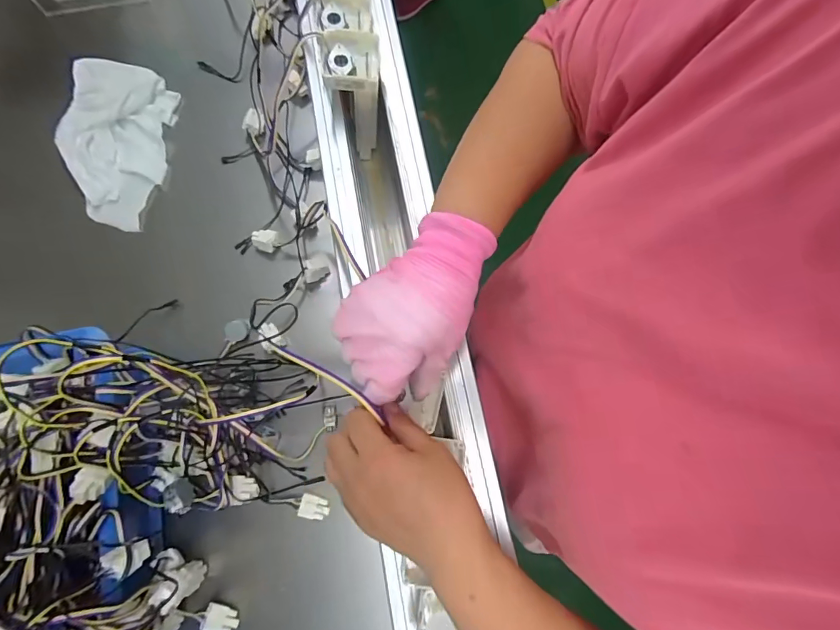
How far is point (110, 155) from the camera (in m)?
0.551
